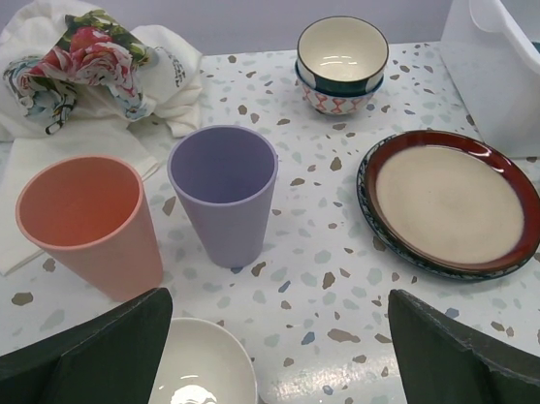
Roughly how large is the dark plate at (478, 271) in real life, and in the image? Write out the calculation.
True size: about 20.9 cm
Edges: (361, 163), (537, 244)
Size in the image = sqrt((537 - 361)^2 + (244 - 163)^2) = 194 px
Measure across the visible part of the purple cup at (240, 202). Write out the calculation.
True size: about 12.6 cm
Edges: (203, 128), (262, 246)
Size in the image = sqrt((262 - 203)^2 + (246 - 128)^2) = 132 px
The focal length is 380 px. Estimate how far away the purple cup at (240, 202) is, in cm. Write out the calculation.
Depth = focal length * true size / size in the image = 380 * 12.6 / 132 = 36.3 cm
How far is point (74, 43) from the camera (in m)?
0.34
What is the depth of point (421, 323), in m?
0.11
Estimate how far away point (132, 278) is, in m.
0.32
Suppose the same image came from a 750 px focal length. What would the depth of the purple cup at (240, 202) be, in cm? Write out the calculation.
Depth = focal length * true size / size in the image = 750 * 12.6 / 132 = 71.6 cm
